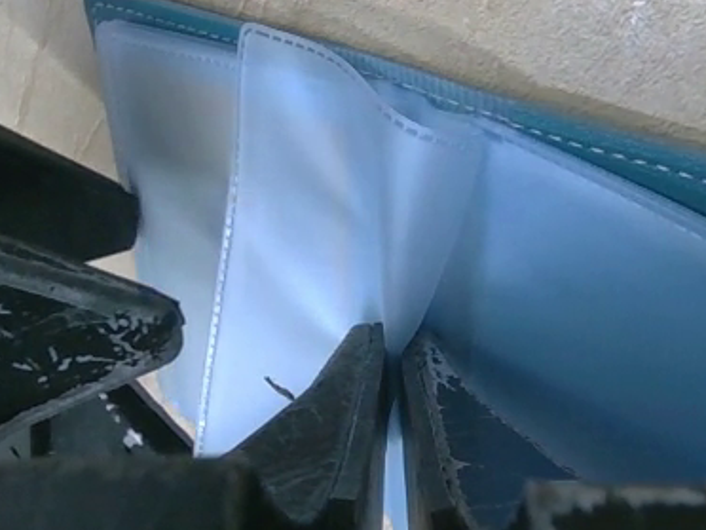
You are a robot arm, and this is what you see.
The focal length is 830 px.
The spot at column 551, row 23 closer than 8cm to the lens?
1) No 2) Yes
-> 1) No
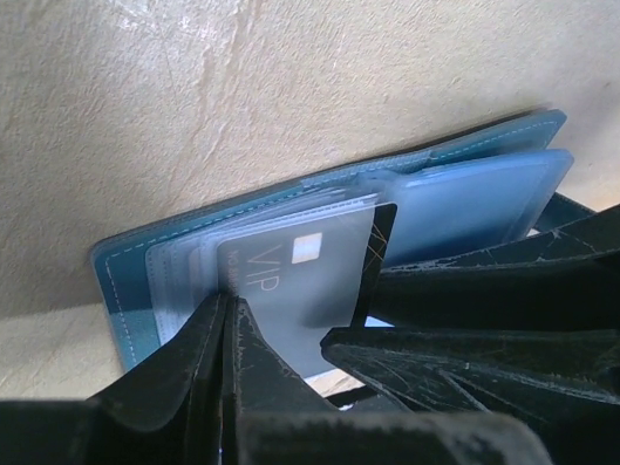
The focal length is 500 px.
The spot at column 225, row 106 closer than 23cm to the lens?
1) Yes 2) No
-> 1) Yes
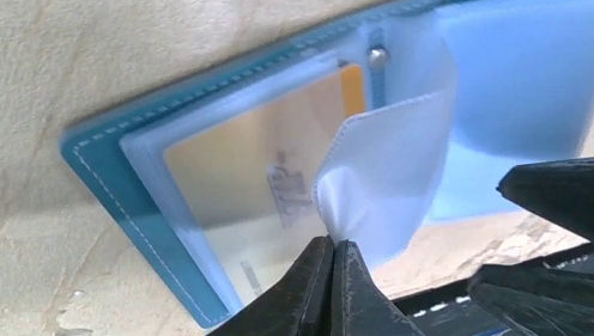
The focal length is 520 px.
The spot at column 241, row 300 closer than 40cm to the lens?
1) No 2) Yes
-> 2) Yes
